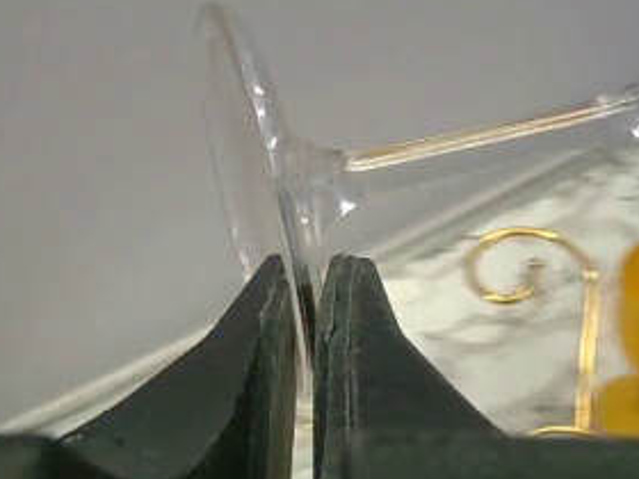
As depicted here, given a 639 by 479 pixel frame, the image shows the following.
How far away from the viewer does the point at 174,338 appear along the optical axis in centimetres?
82.5

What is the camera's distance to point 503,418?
0.74m

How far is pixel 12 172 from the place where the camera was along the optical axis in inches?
24.87

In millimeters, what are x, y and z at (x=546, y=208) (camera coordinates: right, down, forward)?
(235, -32, 915)

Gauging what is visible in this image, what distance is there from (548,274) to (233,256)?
29.9cm

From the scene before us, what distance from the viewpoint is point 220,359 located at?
0.330 ft

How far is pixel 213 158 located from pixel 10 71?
0.18 meters

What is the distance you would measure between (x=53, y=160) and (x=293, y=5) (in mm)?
210

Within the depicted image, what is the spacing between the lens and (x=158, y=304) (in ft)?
2.59

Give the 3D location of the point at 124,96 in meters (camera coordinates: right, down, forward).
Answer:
(-0.139, -0.103, 0.643)

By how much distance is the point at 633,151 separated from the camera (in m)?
0.97

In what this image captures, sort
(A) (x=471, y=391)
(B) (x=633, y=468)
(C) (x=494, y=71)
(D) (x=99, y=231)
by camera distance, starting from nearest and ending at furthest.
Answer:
(B) (x=633, y=468) < (D) (x=99, y=231) < (A) (x=471, y=391) < (C) (x=494, y=71)

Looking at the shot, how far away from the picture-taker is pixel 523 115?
35.79 inches

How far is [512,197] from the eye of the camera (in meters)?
0.93

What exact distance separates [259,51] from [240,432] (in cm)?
62.1

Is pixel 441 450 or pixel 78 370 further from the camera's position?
pixel 78 370

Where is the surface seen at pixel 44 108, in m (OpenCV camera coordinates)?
(-0.187, -0.090, 0.614)

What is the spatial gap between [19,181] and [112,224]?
3.57 inches

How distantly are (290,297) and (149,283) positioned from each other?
2.162ft

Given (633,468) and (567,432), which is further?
(567,432)

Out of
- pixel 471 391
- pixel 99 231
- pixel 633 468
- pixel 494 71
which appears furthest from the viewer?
pixel 494 71

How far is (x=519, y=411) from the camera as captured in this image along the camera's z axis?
0.75m
